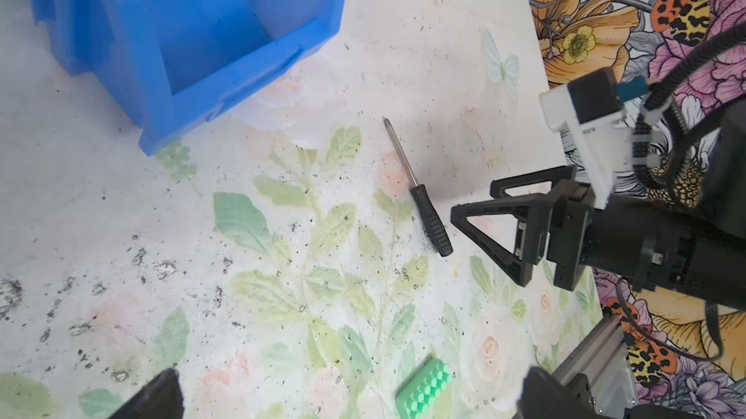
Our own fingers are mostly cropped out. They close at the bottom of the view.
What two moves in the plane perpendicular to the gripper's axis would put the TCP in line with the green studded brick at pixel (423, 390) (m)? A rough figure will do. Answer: 0.06 to the right, 0.19 down
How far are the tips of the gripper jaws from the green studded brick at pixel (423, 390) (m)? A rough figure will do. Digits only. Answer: 0.25
